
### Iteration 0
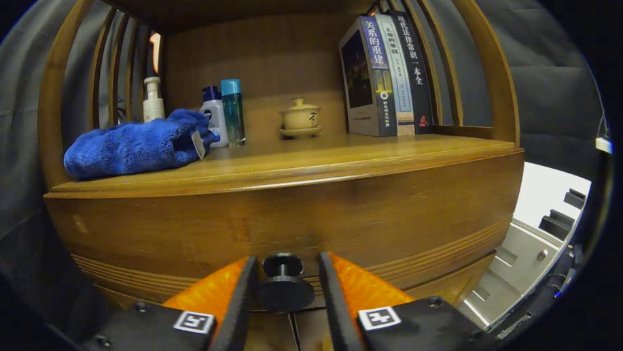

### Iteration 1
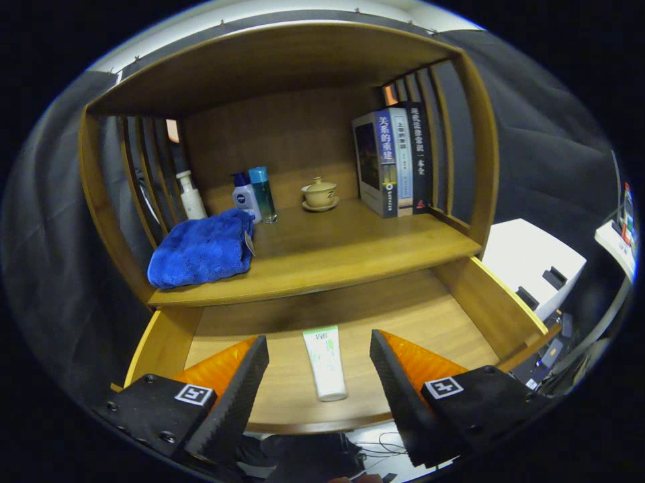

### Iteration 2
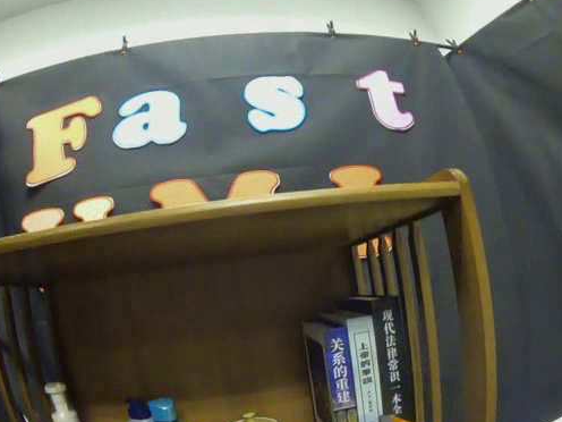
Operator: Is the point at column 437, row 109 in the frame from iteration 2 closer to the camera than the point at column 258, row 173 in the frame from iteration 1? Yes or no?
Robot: No
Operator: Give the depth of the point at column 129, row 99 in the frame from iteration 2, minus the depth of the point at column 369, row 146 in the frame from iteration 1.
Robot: 85.8 cm
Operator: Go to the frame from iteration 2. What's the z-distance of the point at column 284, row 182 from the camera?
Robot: 131.4 cm
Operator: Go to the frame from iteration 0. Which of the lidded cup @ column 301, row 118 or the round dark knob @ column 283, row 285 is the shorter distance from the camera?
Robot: The round dark knob
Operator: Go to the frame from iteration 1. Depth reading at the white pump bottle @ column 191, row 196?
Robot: 44.8 cm
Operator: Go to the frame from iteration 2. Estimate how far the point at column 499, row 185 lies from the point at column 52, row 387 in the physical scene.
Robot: 172.5 cm
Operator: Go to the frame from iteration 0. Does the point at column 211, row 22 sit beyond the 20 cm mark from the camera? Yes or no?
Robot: Yes
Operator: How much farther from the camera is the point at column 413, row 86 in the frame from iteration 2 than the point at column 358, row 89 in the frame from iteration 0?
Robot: 119.6 cm
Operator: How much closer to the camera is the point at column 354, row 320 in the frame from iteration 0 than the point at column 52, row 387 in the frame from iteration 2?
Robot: 34.3 cm
